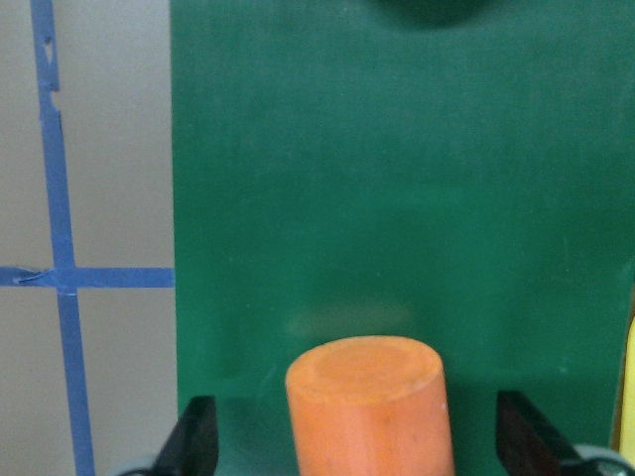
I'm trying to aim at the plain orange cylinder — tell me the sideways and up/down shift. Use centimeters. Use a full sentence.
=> Depth aside, aligning with the plain orange cylinder needs a move of 0.1cm to the right and 2.0cm up.
